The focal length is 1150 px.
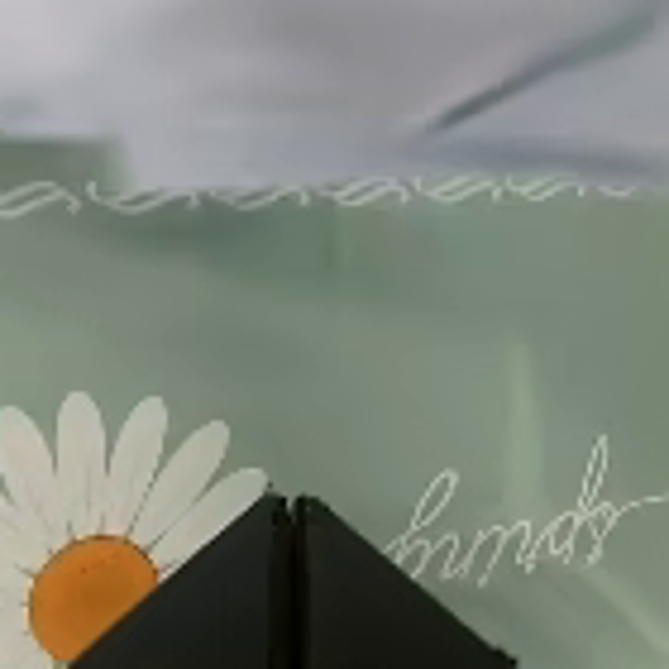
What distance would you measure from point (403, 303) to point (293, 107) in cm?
6.9

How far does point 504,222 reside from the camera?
376mm

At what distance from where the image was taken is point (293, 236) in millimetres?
341

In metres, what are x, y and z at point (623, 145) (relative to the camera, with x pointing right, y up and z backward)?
(0.099, 0.065, -0.396)

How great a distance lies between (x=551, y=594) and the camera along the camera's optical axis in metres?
0.394

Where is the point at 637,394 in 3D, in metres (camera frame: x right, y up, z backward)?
(0.107, -0.021, -0.406)

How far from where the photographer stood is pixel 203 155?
12.87 inches

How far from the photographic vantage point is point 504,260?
376 millimetres

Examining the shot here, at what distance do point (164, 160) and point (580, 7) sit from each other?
0.511 ft

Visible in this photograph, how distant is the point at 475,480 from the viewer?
1.235ft

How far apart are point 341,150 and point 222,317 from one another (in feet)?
0.207

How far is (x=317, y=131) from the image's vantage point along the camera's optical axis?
13.50 inches

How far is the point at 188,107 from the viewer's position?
1.064 ft

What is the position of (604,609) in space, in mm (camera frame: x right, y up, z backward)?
(96, -97, -406)

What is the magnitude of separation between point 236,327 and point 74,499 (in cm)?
6.7

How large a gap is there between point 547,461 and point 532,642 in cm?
6.3

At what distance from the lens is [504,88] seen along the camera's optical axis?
0.373m

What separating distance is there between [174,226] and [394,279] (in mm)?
73
